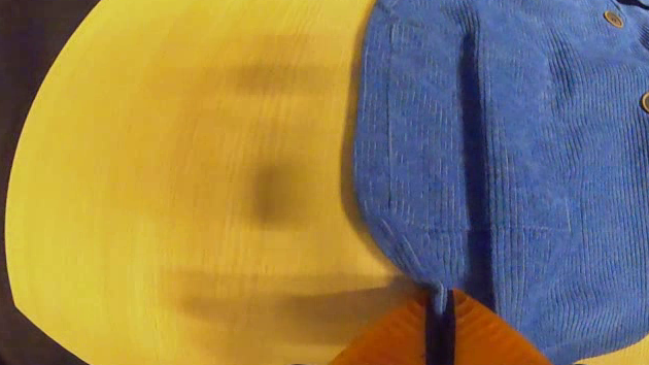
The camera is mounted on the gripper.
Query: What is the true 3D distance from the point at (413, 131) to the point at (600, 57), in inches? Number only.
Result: 6.2
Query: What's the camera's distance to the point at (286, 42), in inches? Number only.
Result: 8.2
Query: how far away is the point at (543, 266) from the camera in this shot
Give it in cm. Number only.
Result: 12.5
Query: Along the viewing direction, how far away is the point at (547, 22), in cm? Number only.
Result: 17.5
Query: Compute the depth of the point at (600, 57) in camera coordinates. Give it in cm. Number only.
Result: 15.5
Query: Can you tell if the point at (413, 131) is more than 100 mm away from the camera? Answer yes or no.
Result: yes
